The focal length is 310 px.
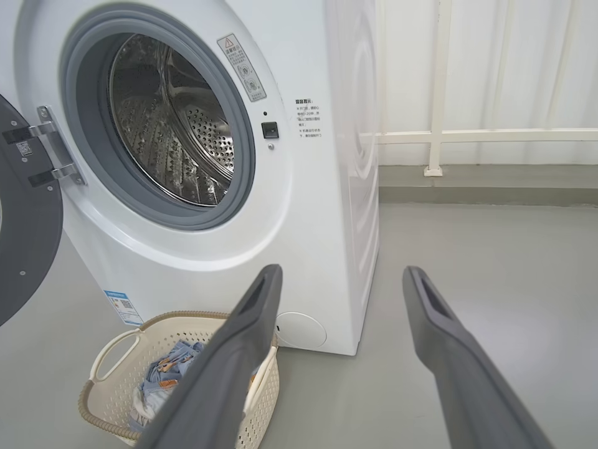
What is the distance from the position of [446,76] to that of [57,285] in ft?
4.600

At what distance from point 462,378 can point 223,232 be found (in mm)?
504

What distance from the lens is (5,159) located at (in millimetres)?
479

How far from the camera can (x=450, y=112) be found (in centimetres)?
108.2

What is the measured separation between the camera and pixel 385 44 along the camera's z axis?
1.018 metres

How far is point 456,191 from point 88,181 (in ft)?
3.410

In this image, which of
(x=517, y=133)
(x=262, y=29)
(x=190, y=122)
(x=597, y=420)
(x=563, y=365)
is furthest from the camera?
(x=517, y=133)

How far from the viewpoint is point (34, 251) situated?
52.6 centimetres

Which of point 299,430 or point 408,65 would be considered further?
point 408,65

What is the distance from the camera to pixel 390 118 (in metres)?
1.151

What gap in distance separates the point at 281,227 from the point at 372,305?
1.178 feet

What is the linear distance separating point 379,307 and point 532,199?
714mm

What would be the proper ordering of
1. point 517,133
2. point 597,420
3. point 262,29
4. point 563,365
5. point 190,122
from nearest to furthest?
1. point 262,29
2. point 597,420
3. point 563,365
4. point 190,122
5. point 517,133

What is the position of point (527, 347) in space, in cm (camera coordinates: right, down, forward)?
(43.2, 23.5, 54.5)

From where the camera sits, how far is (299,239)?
47.2 centimetres

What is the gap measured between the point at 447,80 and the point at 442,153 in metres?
0.278

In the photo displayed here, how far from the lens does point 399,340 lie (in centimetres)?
61.7

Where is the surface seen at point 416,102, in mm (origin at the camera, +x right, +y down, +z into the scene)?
(424, -445, 1091)

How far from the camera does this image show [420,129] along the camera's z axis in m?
1.129

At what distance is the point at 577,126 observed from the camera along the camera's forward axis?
952 mm

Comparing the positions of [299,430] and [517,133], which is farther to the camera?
[517,133]

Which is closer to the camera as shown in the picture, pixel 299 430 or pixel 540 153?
pixel 299 430

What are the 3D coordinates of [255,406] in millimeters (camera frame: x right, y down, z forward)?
(-61, 253, 438)
